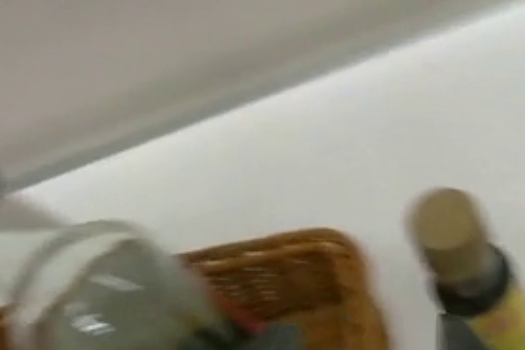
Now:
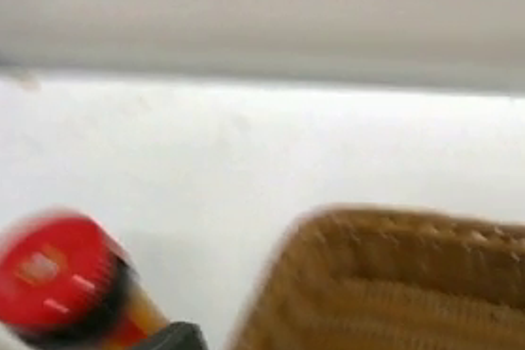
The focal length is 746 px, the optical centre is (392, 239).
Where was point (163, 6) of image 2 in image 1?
out of view
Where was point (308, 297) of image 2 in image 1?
out of view
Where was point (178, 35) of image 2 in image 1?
out of view
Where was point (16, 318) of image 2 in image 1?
out of view
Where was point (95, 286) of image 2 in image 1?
out of view
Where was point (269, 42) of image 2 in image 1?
out of view
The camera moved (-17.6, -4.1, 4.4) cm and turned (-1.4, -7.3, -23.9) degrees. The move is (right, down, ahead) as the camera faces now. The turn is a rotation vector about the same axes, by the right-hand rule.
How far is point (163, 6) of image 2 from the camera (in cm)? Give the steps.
In image 1: out of view, so can't triangulate
Depth ≈ 64.8 cm
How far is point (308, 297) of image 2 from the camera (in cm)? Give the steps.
In image 1: out of view, so can't triangulate
Depth ≈ 45.2 cm
